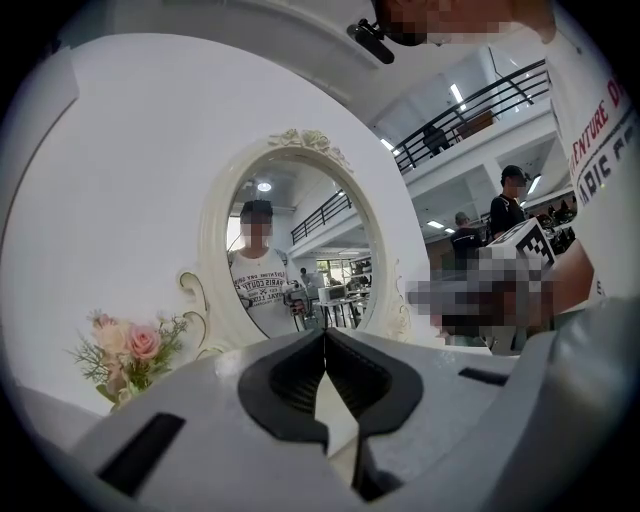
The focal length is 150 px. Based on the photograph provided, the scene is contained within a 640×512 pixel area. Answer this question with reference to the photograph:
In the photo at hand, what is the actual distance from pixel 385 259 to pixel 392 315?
194 mm

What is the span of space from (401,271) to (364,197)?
31.9 centimetres

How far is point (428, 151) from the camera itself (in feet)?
7.632

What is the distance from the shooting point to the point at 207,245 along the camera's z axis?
225 millimetres

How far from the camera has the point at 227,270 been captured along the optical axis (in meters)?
0.238

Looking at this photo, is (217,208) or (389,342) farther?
(217,208)

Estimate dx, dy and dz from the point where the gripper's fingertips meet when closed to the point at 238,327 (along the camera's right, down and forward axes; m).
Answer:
(-0.149, 0.071, 0.115)

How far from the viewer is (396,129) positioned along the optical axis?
128.78 inches

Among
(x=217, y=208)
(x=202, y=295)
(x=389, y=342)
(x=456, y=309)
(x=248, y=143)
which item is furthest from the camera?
(x=248, y=143)

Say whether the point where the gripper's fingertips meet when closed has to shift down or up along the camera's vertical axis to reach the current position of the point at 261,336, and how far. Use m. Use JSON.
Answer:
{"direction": "down", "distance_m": 0.095}

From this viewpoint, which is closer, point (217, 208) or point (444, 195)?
point (217, 208)

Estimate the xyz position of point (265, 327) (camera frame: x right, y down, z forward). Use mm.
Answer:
(-108, 141, 267)

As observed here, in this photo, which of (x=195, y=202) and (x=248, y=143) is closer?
(x=195, y=202)

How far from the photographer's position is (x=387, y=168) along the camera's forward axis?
80.9cm

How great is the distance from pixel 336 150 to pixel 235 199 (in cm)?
38.5

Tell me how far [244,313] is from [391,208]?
27.21 inches

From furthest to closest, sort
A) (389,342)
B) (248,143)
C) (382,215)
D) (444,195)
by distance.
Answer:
1. (444,195)
2. (382,215)
3. (248,143)
4. (389,342)

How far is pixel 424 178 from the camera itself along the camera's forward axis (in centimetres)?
221.7

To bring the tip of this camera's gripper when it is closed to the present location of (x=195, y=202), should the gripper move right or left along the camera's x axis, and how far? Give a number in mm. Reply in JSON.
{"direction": "left", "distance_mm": 250}

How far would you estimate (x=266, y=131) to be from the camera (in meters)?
0.351

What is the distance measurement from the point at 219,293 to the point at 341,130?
2.656 ft

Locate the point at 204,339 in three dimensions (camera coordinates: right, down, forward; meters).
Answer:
(-0.194, 0.141, 0.195)

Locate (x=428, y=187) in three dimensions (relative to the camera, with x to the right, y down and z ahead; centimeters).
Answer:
(188.2, -118.6, 220.7)

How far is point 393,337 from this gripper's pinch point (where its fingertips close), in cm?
47.0

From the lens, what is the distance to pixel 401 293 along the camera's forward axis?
0.518 m

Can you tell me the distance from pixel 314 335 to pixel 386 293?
43.2 centimetres

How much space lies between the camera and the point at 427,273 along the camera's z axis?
781mm
